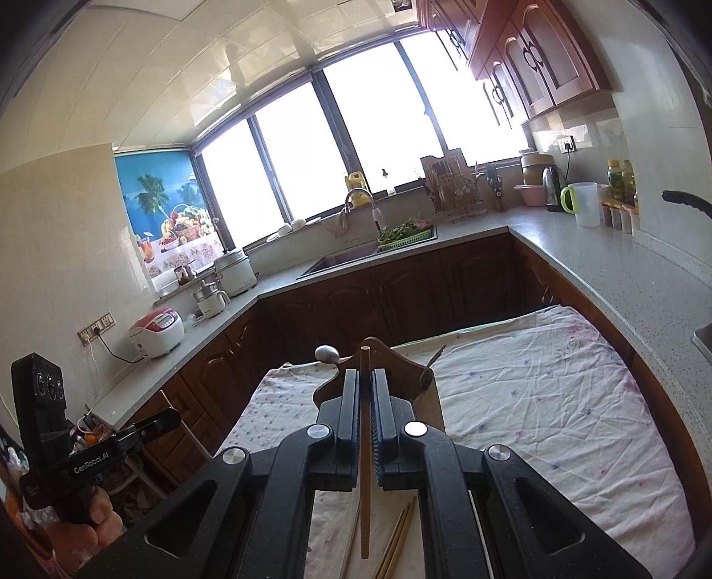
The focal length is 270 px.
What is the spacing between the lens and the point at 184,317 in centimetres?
155.9

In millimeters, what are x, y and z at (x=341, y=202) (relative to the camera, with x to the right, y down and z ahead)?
(-153, -780, 1971)

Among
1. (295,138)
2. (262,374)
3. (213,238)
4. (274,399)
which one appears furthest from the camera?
(213,238)

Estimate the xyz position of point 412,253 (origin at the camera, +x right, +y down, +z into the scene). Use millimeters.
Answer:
(236, -245, 1255)

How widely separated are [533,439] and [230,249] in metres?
2.584

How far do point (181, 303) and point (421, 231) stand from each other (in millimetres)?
1605

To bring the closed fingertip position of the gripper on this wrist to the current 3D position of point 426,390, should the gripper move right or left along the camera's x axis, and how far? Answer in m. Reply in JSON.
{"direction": "right", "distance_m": 0.071}

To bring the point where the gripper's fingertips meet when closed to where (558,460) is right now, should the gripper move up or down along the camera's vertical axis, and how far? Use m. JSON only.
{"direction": "down", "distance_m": 0.159}

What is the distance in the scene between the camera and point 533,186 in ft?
3.833

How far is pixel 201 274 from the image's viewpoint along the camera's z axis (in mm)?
1826

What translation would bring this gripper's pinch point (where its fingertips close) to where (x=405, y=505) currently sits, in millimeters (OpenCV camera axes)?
(55, 218, 150)

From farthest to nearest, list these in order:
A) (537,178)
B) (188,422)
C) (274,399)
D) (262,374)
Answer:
1. (262,374)
2. (537,178)
3. (188,422)
4. (274,399)

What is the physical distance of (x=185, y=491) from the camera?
46 millimetres

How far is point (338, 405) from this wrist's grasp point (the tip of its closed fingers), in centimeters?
3.4

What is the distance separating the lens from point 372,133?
5.549 ft

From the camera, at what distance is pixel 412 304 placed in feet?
4.491

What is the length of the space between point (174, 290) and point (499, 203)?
2120mm

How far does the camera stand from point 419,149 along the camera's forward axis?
5.446ft

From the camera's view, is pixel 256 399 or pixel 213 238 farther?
pixel 213 238

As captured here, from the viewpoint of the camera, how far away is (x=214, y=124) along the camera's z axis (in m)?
1.794

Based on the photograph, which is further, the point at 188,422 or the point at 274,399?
the point at 188,422

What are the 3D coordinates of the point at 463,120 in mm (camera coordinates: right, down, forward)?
(706, -1283, 1484)

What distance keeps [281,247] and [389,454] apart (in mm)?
2125

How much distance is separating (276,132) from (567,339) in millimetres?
2311

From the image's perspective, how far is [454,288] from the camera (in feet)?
4.205

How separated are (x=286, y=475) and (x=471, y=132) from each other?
2059 millimetres

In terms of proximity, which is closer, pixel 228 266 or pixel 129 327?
pixel 129 327
